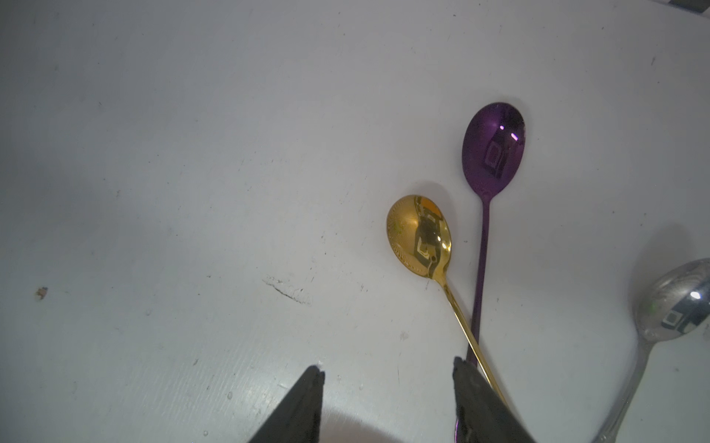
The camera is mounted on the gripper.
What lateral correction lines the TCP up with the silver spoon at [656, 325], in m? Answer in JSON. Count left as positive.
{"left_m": -0.182}

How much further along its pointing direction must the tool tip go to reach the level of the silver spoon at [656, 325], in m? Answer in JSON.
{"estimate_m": 0.058}

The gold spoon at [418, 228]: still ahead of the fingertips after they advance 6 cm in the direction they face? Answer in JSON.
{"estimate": true}

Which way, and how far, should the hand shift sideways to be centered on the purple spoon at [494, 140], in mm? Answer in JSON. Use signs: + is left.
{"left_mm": -81}

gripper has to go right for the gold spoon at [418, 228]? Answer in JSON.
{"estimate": true}

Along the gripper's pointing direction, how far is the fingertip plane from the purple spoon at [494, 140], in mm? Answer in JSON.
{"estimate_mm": 117}

